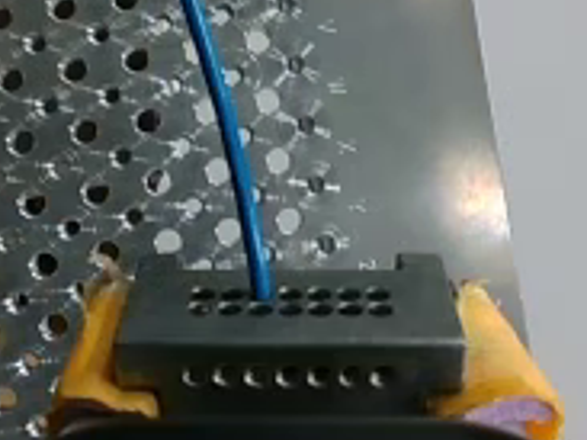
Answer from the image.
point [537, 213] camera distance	336 mm
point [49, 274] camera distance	308 mm
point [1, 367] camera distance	305 mm
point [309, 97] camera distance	312 mm
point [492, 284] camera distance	322 mm
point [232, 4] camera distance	308 mm
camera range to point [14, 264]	304 mm
